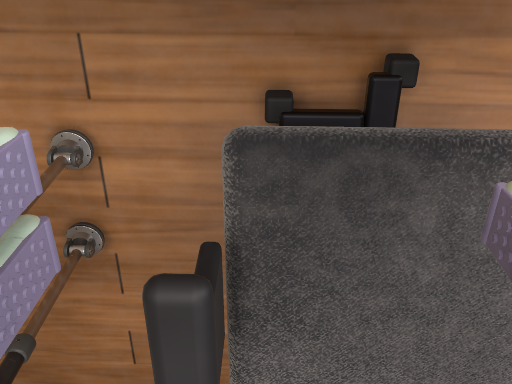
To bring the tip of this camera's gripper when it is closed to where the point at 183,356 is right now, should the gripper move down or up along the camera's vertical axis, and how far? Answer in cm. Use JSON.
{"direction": "down", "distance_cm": 16.0}

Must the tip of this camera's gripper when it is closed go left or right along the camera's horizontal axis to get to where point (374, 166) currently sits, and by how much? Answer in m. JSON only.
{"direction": "right", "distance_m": 0.143}

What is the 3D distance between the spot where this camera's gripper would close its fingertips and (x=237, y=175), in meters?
0.475

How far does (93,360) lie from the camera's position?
1475 millimetres

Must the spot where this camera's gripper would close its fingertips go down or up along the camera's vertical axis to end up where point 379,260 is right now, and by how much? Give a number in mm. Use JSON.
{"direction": "down", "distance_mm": 90}

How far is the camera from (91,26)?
3.236 ft

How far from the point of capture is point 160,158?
3.707 ft

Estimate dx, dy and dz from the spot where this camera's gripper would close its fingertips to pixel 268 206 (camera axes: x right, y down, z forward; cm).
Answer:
(1.4, 1.5, 49.3)

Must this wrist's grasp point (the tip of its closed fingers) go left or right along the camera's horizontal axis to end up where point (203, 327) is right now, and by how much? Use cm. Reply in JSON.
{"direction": "left", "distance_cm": 5.3}

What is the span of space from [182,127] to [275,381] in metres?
0.581

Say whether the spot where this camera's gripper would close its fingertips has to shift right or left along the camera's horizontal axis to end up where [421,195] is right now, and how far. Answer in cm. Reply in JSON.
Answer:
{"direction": "right", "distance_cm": 20.7}

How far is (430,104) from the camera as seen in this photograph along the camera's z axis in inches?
41.25

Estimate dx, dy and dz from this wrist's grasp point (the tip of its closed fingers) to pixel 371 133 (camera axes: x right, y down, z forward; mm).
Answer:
(140, -76, 461)

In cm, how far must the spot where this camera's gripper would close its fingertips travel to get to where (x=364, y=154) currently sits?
47.6

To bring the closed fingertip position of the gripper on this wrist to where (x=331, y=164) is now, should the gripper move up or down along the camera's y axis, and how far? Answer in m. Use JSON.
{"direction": "up", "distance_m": 0.038}

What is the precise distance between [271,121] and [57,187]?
1.834 ft

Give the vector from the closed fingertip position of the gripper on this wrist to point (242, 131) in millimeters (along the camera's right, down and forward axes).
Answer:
(-19, -79, 466)

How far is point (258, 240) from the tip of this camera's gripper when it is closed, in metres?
0.524

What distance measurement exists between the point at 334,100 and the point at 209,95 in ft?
0.894

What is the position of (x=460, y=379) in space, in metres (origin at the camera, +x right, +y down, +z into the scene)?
(0.329, 0.302, 0.776)
